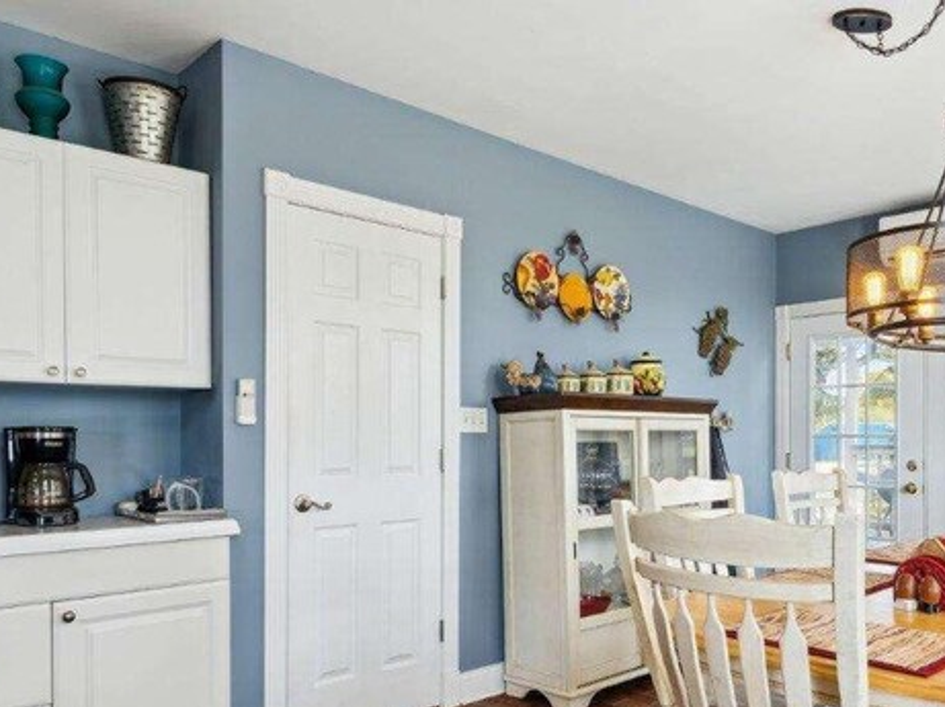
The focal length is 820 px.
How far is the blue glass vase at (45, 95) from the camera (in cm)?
260.0
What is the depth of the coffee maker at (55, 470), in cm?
255.9
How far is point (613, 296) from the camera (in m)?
4.137
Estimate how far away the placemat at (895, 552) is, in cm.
277.1
